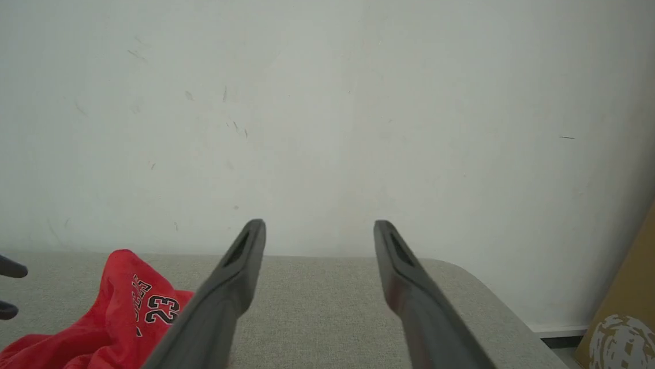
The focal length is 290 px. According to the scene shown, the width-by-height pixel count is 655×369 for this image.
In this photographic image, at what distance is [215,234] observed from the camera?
23.61 inches

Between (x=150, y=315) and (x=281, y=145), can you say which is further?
(x=281, y=145)

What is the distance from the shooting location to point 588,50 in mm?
531

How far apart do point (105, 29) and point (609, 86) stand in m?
0.941

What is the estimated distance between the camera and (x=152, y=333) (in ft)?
0.834

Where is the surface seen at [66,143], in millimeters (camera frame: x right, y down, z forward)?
(-495, -78, 513)

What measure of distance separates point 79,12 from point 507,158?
826 mm

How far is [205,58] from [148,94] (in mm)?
124

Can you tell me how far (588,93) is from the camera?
0.559 meters

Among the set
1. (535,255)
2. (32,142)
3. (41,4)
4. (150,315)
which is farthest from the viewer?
(535,255)

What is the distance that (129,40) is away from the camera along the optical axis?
46.5 cm

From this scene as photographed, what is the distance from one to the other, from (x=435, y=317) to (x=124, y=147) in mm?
624

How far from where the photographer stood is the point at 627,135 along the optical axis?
1.953 ft

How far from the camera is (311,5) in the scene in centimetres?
46.8

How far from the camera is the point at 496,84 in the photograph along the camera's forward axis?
1.757 feet

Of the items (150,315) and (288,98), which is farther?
(288,98)

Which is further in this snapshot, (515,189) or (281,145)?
(515,189)

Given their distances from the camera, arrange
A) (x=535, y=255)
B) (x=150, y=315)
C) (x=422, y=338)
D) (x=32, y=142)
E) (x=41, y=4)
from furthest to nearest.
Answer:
1. (x=535, y=255)
2. (x=32, y=142)
3. (x=41, y=4)
4. (x=150, y=315)
5. (x=422, y=338)

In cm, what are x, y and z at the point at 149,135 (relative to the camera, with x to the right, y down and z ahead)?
(-33.1, -9.1, 51.9)

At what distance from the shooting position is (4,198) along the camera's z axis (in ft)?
1.771

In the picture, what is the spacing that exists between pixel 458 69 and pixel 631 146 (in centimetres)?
45.0

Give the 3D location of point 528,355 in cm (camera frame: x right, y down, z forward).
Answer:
(23.9, 20.3, 32.7)

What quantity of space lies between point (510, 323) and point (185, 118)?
615 millimetres
